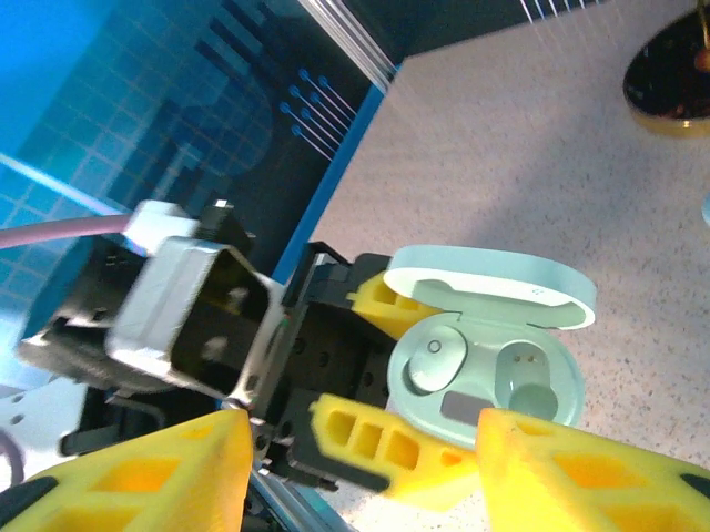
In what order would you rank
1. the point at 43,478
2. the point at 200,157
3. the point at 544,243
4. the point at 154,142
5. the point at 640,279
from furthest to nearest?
the point at 200,157, the point at 154,142, the point at 544,243, the point at 640,279, the point at 43,478

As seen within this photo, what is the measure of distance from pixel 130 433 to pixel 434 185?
483mm

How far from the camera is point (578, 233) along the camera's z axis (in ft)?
1.42

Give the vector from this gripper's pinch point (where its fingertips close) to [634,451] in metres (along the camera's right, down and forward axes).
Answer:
(0.043, -0.005, -0.024)

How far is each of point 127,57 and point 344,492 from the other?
650 mm

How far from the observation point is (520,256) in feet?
0.36

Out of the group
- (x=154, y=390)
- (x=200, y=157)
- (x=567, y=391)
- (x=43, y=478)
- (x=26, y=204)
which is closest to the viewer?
(x=43, y=478)

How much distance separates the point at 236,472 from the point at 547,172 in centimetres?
49.3

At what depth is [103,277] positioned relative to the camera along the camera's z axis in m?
0.20

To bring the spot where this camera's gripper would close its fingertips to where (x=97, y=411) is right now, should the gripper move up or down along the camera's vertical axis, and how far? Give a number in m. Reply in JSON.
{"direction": "down", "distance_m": 0.047}

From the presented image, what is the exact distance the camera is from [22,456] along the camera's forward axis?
0.809ft

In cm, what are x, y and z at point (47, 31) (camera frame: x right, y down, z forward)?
(-40.1, -31.0, 55.7)

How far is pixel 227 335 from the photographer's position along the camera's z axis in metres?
0.14

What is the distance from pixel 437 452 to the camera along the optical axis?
0.13m

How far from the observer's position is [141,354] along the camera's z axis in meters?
0.12

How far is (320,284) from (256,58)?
0.68 m

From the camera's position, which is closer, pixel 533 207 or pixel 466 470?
pixel 466 470

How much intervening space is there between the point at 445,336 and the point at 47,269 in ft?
2.09

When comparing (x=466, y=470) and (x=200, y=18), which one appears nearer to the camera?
(x=466, y=470)

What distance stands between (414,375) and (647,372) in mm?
291

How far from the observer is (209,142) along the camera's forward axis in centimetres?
70.5

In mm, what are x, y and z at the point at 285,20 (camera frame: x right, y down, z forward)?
(-124, -437, 753)

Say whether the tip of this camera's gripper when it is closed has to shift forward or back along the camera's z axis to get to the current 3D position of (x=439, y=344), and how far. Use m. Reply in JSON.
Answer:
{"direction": "forward", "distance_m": 0.051}

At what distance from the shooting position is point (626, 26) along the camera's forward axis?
50.8cm

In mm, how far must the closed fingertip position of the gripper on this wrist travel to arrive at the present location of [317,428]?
63

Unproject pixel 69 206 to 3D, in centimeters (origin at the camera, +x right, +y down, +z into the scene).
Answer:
(-40.2, -8.9, 60.2)
